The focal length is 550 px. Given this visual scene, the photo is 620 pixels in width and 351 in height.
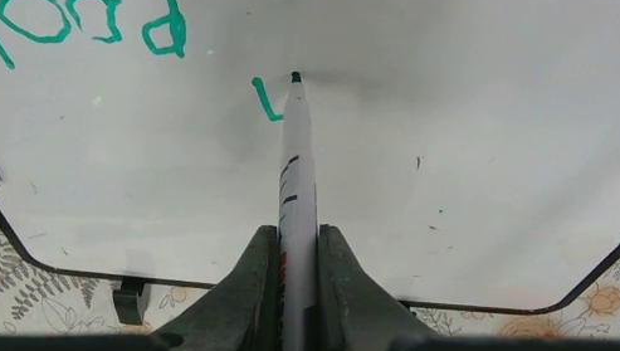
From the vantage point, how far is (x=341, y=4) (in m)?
0.153

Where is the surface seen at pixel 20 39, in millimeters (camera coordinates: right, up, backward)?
(-92, 43, -170)

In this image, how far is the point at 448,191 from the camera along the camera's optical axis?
0.728 feet

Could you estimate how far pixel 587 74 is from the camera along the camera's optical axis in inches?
6.66

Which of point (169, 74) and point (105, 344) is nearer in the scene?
point (105, 344)

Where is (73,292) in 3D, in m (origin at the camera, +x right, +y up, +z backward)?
(-0.143, -0.071, -0.326)

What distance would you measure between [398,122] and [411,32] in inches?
1.54

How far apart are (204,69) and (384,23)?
0.196ft

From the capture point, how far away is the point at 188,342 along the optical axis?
72mm

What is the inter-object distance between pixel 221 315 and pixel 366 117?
0.117 m

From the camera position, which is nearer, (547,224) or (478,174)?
(478,174)

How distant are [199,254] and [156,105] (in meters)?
0.110

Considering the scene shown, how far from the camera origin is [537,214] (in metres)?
0.232

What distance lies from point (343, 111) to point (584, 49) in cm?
7.6

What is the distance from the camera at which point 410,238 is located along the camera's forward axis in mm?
253

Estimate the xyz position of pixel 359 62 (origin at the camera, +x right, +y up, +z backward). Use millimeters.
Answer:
(15, 35, -170)

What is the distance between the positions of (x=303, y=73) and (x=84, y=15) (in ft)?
0.226

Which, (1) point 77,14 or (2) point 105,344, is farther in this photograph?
(1) point 77,14

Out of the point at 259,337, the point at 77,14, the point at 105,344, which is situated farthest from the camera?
the point at 77,14

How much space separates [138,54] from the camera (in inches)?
6.78

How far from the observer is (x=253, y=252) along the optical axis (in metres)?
0.121

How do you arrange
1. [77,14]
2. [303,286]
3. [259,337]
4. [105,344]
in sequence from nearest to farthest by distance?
1. [105,344]
2. [259,337]
3. [303,286]
4. [77,14]

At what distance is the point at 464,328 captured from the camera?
13.16 inches
